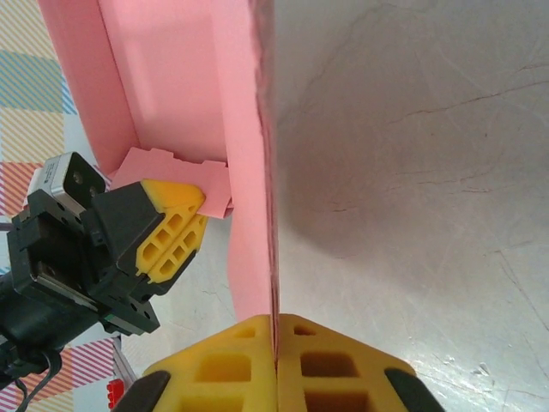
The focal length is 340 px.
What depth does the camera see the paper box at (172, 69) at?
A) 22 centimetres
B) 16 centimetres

A) 22 centimetres

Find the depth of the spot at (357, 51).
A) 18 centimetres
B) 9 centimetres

A) 18 centimetres

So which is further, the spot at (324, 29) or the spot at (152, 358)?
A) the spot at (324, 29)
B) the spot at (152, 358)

B) the spot at (152, 358)

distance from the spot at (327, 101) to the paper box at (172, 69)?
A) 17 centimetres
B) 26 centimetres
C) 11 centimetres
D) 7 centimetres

C) 11 centimetres

